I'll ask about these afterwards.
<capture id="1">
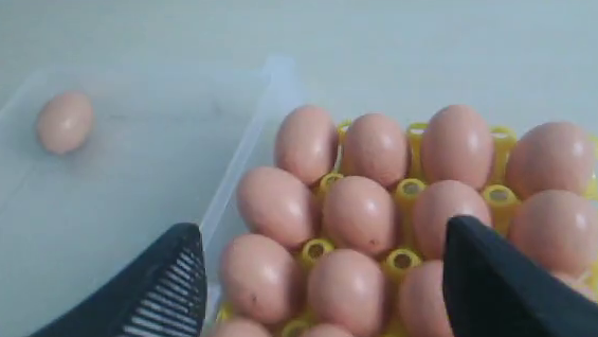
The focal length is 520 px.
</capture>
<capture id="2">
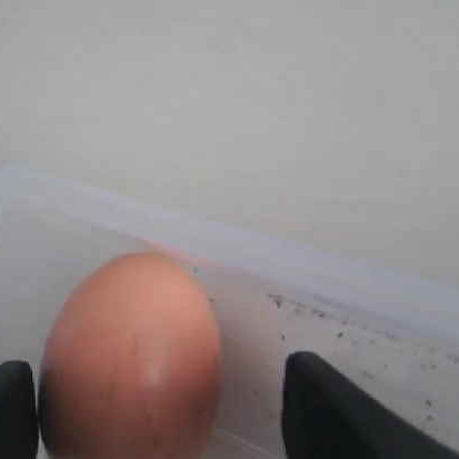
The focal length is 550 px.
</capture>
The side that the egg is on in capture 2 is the left.
